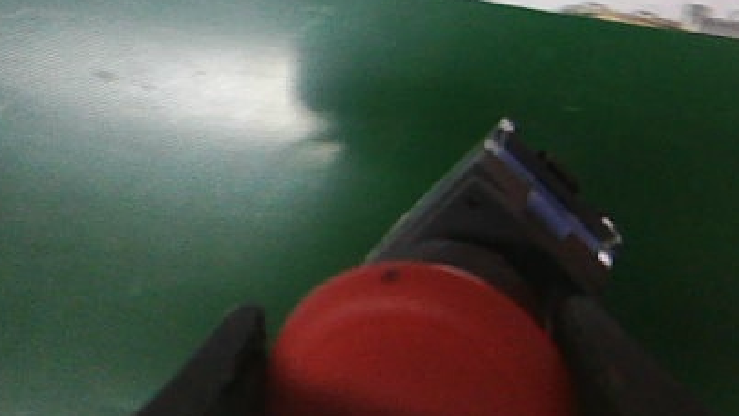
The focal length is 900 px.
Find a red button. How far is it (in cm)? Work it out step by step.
Pixel: (424, 413)
Opposite edges: (270, 413), (573, 413)
Size in pixels = 573 - 270 = 303 px
Physical size ≈ 3.3 cm
Depth = focal length · physical size / size in pixels = 900 · 3.3 / 303 = 9.8 cm
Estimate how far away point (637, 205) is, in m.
0.260
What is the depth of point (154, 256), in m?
0.253
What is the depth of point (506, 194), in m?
0.137
